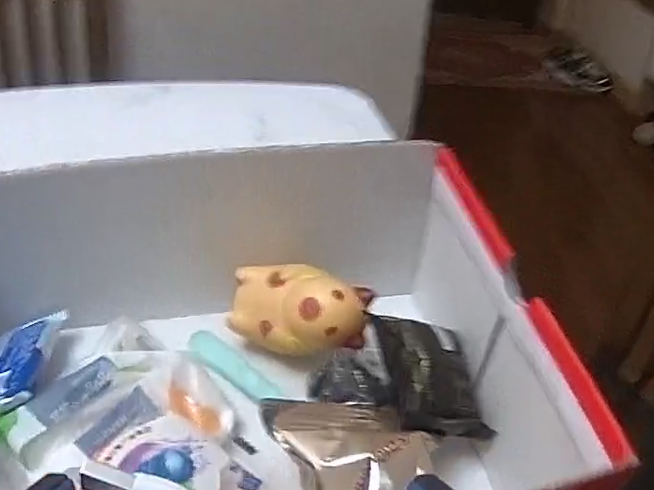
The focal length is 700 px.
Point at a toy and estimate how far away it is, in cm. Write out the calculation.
Location: (288, 310)
Edges: (234, 299), (363, 322)
Span in pixels = sqrt((363 - 234)**2 + (322 - 299)**2) = 131 px
Physical span ~ 7.1 cm
Distance from the camera = focal length * physical span / span in pixels = 700 * 7.1 / 131 = 37.9 cm
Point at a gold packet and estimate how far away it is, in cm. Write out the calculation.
Location: (351, 454)
Edges: (291, 456), (431, 461)
Span in pixels = sqrt((431 - 291)**2 + (461 - 456)**2) = 140 px
Physical span ~ 6.0 cm
Distance from the camera = focal length * physical span / span in pixels = 700 * 6.0 / 140 = 30.0 cm
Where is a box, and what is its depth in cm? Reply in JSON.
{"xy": [153, 242], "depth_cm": 37.2}
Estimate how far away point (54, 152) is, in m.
0.546
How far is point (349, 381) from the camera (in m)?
0.338
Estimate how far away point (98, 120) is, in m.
0.583
